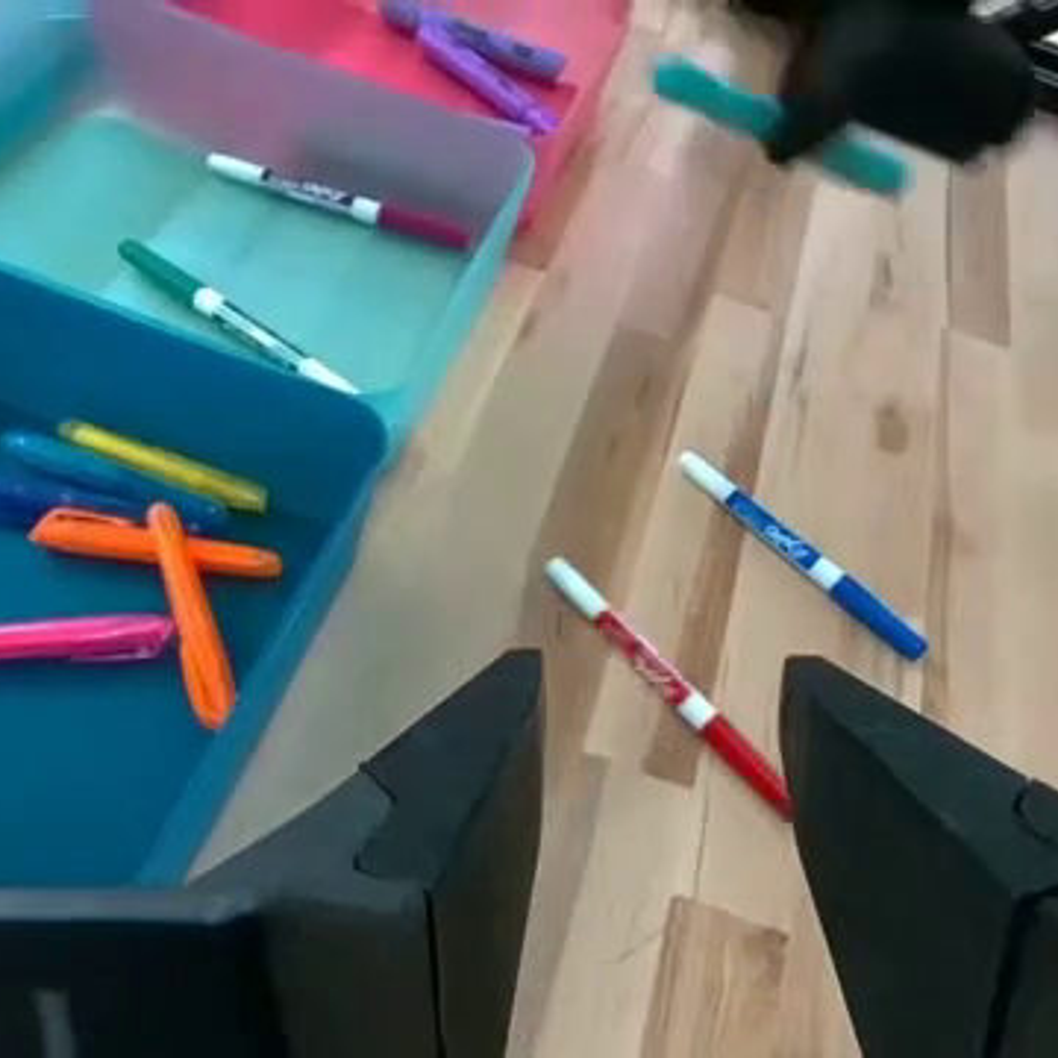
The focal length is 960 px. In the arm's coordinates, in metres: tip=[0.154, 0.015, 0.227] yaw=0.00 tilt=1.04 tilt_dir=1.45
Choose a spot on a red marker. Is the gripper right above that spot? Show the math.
Red marker: pixel (662, 677)
Going straight down, the gripper lands: below the image
Gap right in the image: about 0.063 m
Gap up in the image: about 0.140 m
Image right, in the arm's axes = (cos(yaw), sin(yaw)) = (cos(0.00), sin(0.00)) = (1.000, 0.000)
Image up, in the arm's axes = (-sin(yaw), cos(yaw)) = (0.000, 1.000)
Move = gap right * image right + gap up * image up = 0.063 * (1.000, 0.000) + 0.140 * (0.000, 1.000) = (0.063, 0.140) m
Target = tip + move = (0.154, 0.015) + (0.063, 0.140) = (0.217, 0.155) m
Length of the move = sqrt(0.063^2 + 0.140^2) = 0.154 m
Lined up (within 0.02 m)? 0.154 >= 0.02, so no
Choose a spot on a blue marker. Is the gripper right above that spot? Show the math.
Blue marker: pixel (827, 574)
Going straight down, the gripper lands: below the image
Gap right in the image: about 0.136 m
Gap up in the image: about 0.194 m
Image right, in the arm's axes = (cos(yaw), sin(yaw)) = (cos(0.00), sin(0.00)) = (1.000, 0.000)
Image up, in the arm's axes = (-sin(yaw), cos(yaw)) = (0.000, 1.000)
Move = gap right * image right + gap up * image up = 0.136 * (1.000, 0.000) + 0.194 * (0.000, 1.000) = (0.136, 0.194) m
Target = tip + move = (0.154, 0.015) + (0.136, 0.194) = (0.290, 0.209) m
Length of the move = sqrt(0.136^2 + 0.194^2) = 0.237 m
Lined up (within 0.02 m)? 0.237 >= 0.02, so no
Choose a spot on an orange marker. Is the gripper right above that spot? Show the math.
Orange marker: pixel (198, 642)
Going straight down, the gripper lands: below the image
Gap right in the image: about -0.109 m
Gap up in the image: about 0.127 m
Image right, in the arm's axes = (cos(yaw), sin(yaw)) = (cos(0.00), sin(0.00)) = (1.000, 0.000)
Image up, in the arm's axes = (-sin(yaw), cos(yaw)) = (0.000, 1.000)
Move = gap right * image right + gap up * image up = -0.109 * (1.000, 0.000) + 0.127 * (0.000, 1.000) = (-0.109, 0.127) m
Target = tip + move = (0.154, 0.015) + (-0.109, 0.127) = (0.045, 0.142) m
Length of the move = sqrt((-0.109)^2 + 0.127^2) = 0.167 m
Lined up (within 0.02 m)? 0.167 >= 0.02, so no
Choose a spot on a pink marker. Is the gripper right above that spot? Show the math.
Pink marker: pixel (121, 636)
Going straight down, the gripper lands: below the image
Gap right in the image: about -0.134 m
Gap up in the image: about 0.126 m
Image right, in the arm's axes = (cos(yaw), sin(yaw)) = (cos(0.00), sin(0.00)) = (1.000, 0.000)
Image up, in the arm's axes = (-sin(yaw), cos(yaw)) = (0.000, 1.000)
Move = gap right * image right + gap up * image up = -0.134 * (1.000, 0.000) + 0.126 * (0.000, 1.000) = (-0.134, 0.126) m
Target = tip + move = (0.154, 0.015) + (-0.134, 0.126) = (0.020, 0.141) m
Length of the move = sqrt((-0.134)^2 + 0.126^2) = 0.184 m
Lined up (within 0.02 m)? 0.184 >= 0.02, so no
